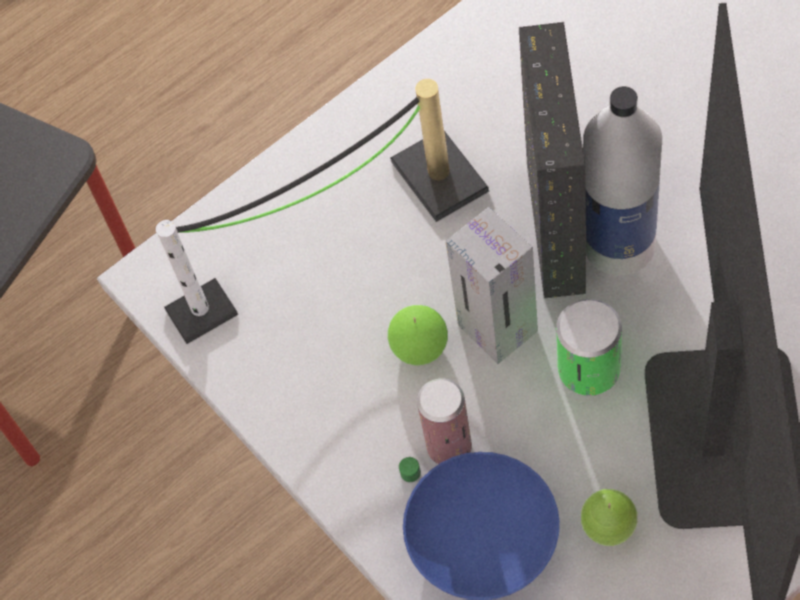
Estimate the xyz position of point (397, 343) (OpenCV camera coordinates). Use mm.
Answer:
(-3, 51, 1966)

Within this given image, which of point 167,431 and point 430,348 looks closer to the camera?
point 430,348

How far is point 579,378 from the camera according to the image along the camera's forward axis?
6.323 ft

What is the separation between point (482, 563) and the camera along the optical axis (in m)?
1.88

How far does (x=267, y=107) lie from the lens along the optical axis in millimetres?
3300

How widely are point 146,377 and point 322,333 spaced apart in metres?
1.06

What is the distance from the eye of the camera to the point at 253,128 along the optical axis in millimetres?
3279

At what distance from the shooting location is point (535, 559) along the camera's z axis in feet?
6.11

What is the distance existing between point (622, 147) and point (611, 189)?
0.07m

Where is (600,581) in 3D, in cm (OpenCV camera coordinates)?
(22.3, 31.3, 185.8)

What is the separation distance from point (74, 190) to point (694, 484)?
124.5 centimetres

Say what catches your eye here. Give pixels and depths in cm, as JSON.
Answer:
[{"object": "box", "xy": [554, 158], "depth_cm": 179.0}, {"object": "cylinder", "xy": [409, 469], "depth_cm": 192.3}]

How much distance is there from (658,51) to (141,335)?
1267mm

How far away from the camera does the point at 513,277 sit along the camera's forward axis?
73.15 inches

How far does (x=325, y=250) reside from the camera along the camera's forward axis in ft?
6.89

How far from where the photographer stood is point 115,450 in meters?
2.97

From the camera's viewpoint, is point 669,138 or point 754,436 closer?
point 754,436

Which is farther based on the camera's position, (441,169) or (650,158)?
(441,169)
